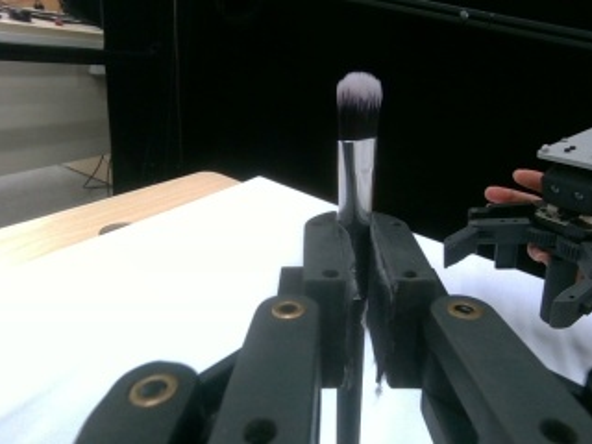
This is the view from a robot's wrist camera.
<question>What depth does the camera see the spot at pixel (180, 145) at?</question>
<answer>148.1 centimetres</answer>
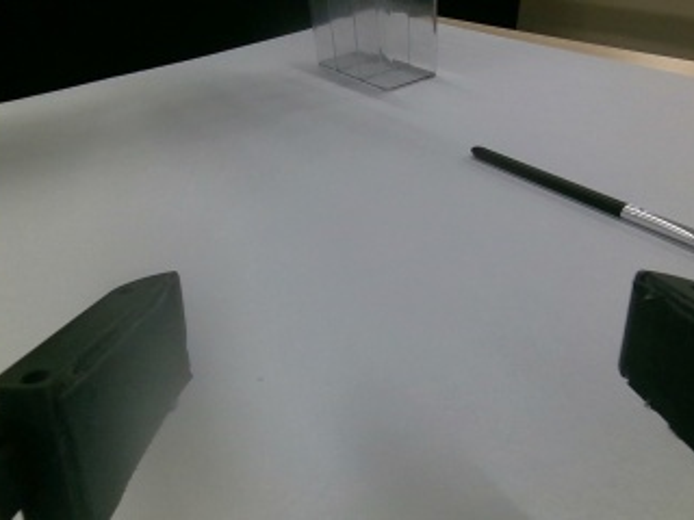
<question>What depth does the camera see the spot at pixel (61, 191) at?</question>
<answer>32.9 centimetres</answer>
